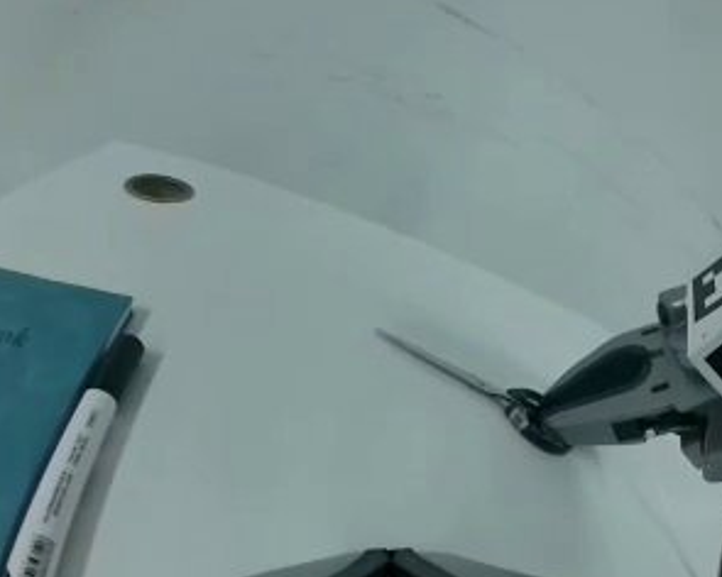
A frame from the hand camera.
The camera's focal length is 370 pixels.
| depth at pixel (620, 551) | 7.2in |
| line length pixel (620, 551) to pixel (662, 558) | 2.3in |
| pixel (693, 448) camera range | 7.0in |
| depth reading for pixel (400, 363) | 10.5in |
| far object pixel (228, 495) vs pixel (662, 558) | Pixel (662, 558) |
| depth reading for pixel (569, 348) | 16.8in |
| depth at pixel (302, 238) | 14.7in |
| true distance pixel (302, 238) to pixel (693, 448) | 14.7in |
